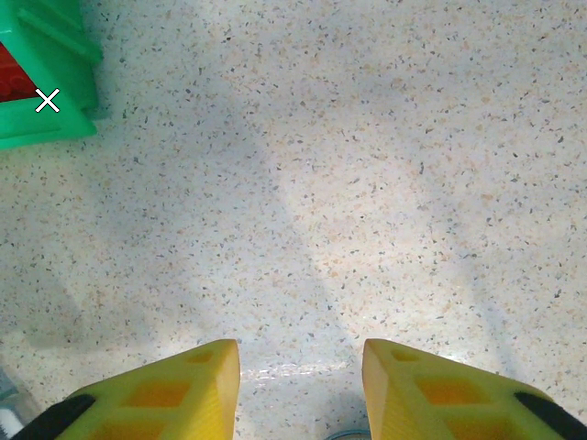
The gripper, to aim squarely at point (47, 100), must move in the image up.
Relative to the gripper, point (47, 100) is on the left.
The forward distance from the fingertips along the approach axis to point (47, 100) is 14.0 centimeters.
